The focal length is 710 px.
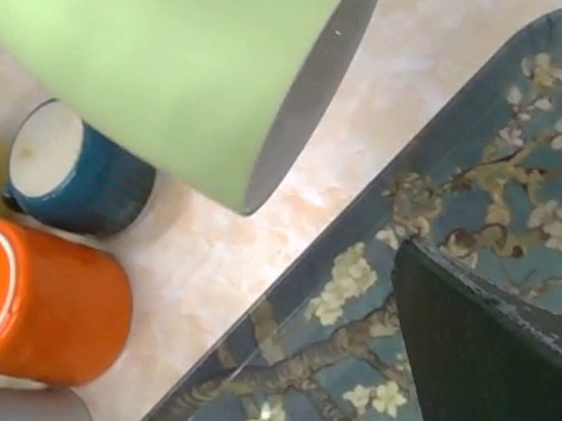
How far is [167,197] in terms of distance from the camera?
1.450 ft

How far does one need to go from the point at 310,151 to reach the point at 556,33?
137 mm

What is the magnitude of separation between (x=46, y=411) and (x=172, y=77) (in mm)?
296

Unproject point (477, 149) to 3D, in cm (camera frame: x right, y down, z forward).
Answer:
(9.4, -3.0, 35.3)

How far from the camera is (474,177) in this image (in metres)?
0.35

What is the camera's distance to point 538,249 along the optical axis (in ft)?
1.07

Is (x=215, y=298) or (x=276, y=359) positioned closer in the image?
(x=276, y=359)

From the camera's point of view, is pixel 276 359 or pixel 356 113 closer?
pixel 276 359

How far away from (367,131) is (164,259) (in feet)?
0.47

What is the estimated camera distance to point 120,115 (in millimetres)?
178

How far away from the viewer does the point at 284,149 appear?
193mm

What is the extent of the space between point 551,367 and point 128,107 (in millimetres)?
119

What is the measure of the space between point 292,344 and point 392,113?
132 millimetres

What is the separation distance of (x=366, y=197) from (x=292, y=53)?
20.5 cm

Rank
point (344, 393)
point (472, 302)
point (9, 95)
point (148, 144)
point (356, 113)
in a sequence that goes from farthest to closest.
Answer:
1. point (9, 95)
2. point (356, 113)
3. point (344, 393)
4. point (148, 144)
5. point (472, 302)

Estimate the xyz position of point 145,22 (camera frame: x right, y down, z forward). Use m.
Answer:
(-0.033, -0.045, 0.164)

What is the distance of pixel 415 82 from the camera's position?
384 mm

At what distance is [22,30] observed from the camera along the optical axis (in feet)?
0.59

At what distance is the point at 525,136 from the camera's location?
34.4cm

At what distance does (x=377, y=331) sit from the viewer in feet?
1.14

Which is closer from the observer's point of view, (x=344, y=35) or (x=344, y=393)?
(x=344, y=35)

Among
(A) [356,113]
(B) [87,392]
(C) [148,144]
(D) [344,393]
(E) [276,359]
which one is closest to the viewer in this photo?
(C) [148,144]

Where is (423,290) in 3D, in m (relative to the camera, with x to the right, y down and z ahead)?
(0.026, 0.015, 0.136)
